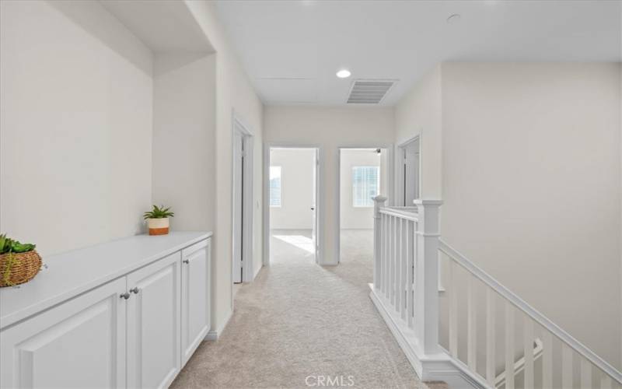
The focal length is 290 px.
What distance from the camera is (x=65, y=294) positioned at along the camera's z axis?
3.00ft

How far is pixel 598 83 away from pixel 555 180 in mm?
1188

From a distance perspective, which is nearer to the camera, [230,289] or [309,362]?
[309,362]

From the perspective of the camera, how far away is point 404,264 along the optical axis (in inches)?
95.0

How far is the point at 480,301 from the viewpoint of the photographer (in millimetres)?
3205

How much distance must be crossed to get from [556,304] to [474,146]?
1942mm

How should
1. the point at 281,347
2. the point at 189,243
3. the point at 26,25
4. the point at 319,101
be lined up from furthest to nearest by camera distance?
the point at 319,101
the point at 281,347
the point at 189,243
the point at 26,25

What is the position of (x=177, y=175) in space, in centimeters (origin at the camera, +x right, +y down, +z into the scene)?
(-104, -15, 226)

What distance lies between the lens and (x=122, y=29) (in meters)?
1.92

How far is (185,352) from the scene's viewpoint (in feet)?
5.77

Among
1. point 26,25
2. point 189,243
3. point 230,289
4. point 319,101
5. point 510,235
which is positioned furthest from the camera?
point 319,101

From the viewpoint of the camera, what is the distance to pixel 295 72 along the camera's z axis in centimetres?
344

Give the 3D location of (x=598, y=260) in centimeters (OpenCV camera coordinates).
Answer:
(315, 72, 318)

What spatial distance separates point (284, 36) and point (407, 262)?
88.8 inches

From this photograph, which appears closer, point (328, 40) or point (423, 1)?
point (423, 1)

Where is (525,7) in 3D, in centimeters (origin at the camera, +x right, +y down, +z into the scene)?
(170, -148, 229)

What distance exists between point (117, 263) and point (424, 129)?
3.43 metres

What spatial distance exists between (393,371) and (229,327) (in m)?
1.36

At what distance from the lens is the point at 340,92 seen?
4.05 meters

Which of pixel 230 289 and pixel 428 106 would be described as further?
pixel 428 106

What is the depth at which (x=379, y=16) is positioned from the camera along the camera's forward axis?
2385 mm

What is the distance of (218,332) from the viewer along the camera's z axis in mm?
2283

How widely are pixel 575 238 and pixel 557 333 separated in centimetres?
169
